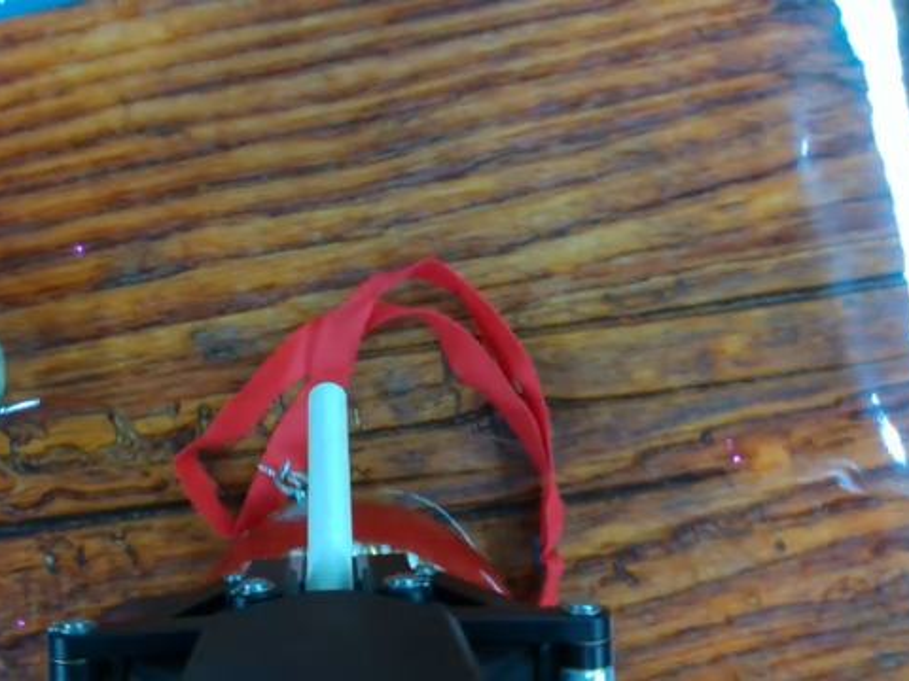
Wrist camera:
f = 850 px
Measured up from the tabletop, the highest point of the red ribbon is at 2.7 centimetres.
